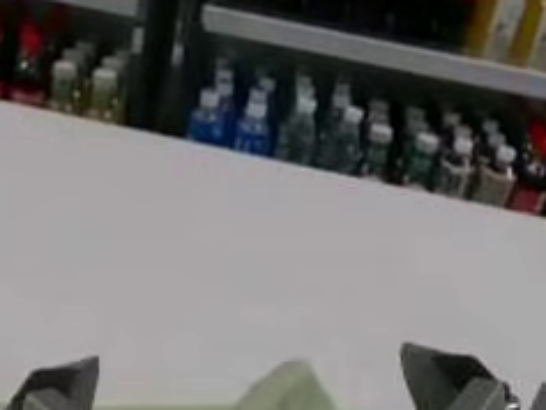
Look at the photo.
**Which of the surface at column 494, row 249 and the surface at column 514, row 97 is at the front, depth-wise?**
The surface at column 494, row 249

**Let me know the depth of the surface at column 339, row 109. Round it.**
133 centimeters

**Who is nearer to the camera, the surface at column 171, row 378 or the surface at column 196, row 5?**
The surface at column 171, row 378

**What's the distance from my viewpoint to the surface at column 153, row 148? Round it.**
55 centimeters

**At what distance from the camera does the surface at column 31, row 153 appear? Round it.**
50 centimeters

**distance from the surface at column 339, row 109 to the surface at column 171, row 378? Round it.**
103 centimeters

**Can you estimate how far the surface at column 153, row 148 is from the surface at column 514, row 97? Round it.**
111 centimeters

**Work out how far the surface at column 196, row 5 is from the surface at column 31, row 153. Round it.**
75 centimeters

